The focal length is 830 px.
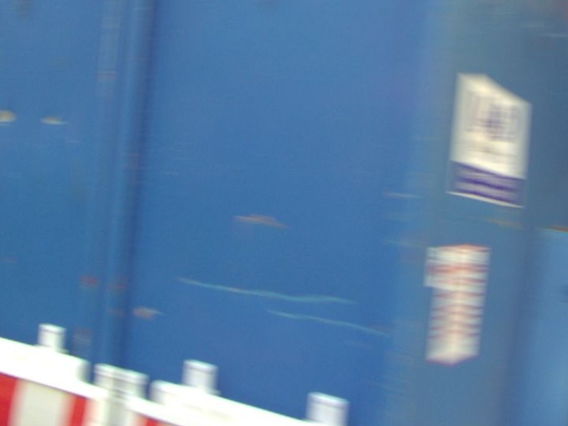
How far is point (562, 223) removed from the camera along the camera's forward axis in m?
2.84

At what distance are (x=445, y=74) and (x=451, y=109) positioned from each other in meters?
0.08

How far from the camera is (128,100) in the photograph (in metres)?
2.42

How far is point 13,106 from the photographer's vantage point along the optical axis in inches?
110

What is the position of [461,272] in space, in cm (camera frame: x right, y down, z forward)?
(45, 15, 209)

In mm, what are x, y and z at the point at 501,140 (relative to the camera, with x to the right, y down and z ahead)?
(609, -193, 2311)

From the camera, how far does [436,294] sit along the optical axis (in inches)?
78.0

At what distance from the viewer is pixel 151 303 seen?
2385 millimetres

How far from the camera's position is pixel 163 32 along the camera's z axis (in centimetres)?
238

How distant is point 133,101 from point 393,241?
3.01ft

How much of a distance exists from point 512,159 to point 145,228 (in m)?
1.08

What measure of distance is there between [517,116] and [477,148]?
0.98 feet

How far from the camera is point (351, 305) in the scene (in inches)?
80.3

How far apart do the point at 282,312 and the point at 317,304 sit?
11 cm

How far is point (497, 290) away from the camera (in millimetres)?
2432

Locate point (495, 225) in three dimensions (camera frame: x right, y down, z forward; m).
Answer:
(0.59, 0.03, 2.30)

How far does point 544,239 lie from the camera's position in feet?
8.74
